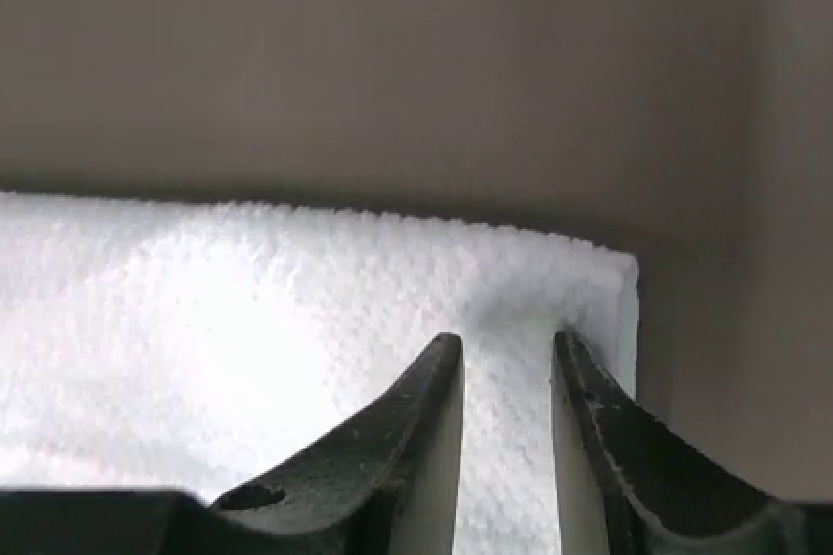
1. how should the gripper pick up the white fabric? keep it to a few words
pinch it gently near the corner
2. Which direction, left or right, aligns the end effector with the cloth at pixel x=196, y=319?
left
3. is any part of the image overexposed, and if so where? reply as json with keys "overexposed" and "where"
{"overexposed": true, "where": "left part of the white fabric"}
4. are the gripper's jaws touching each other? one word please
no
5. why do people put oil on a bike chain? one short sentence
oil cuts friction and helps keep the chain from rusting.
